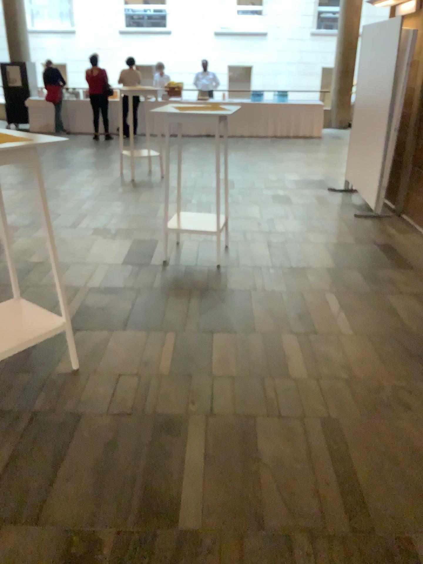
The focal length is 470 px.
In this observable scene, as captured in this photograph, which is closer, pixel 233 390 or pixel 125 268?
pixel 233 390

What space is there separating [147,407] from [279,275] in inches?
70.5

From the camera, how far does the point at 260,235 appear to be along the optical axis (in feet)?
14.8

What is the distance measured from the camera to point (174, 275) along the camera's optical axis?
3.67 metres

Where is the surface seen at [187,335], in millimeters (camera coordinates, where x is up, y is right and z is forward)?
(-333, -153, 2898)

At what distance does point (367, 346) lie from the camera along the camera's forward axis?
2.78 meters

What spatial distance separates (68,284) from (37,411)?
4.74 feet

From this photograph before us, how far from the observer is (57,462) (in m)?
1.95

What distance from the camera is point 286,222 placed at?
488 cm

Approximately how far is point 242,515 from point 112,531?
0.46 metres

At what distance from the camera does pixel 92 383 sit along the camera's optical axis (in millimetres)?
2434

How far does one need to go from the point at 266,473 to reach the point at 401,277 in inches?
90.9

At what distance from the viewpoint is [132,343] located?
2.80m

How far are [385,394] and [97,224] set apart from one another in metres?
3.33

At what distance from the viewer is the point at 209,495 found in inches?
71.0

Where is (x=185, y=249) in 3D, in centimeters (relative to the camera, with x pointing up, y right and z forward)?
(27, -24, 414)

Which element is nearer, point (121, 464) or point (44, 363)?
point (121, 464)

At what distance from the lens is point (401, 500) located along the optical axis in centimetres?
180

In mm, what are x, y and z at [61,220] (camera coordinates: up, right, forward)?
(621, -1558, 4910)

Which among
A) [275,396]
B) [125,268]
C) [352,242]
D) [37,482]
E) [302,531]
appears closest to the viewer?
[302,531]

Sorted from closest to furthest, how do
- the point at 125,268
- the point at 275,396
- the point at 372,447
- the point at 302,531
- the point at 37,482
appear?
1. the point at 302,531
2. the point at 37,482
3. the point at 372,447
4. the point at 275,396
5. the point at 125,268

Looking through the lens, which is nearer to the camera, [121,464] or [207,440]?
[121,464]

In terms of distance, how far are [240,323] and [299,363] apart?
0.54 meters
